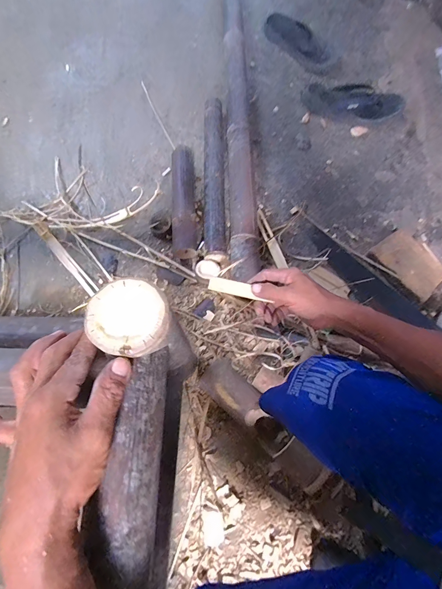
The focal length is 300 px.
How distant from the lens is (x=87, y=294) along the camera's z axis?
2.408 ft

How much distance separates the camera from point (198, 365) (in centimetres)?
68.6

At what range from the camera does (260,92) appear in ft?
2.935

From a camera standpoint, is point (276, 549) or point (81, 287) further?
point (81, 287)

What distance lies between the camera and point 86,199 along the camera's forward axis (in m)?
0.801

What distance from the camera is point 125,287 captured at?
27.9cm

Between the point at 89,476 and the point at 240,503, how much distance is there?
1.624ft

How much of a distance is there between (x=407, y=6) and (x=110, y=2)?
38.77 inches

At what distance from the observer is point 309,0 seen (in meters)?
0.989

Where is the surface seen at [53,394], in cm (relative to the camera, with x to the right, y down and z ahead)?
(-12.9, 7.7, 23.3)

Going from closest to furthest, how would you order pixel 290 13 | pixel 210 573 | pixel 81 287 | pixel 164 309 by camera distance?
pixel 164 309
pixel 210 573
pixel 81 287
pixel 290 13

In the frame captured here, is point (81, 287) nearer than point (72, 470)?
No

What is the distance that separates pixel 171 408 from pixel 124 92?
0.928 m

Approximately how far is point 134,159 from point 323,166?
53.5 cm

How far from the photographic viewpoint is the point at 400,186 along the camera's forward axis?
81.5 centimetres

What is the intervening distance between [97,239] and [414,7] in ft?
4.125

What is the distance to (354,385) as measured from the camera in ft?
1.389

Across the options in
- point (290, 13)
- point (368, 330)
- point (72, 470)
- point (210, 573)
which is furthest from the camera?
point (290, 13)

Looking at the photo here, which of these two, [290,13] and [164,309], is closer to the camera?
[164,309]

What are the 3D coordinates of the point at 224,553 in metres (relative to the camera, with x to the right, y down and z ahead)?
(0.008, 0.502, 0.580)

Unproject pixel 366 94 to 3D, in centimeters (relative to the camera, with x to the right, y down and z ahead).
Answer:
(41.4, -56.9, 83.8)

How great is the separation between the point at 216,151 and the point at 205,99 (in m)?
0.226

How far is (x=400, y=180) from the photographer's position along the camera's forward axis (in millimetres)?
817
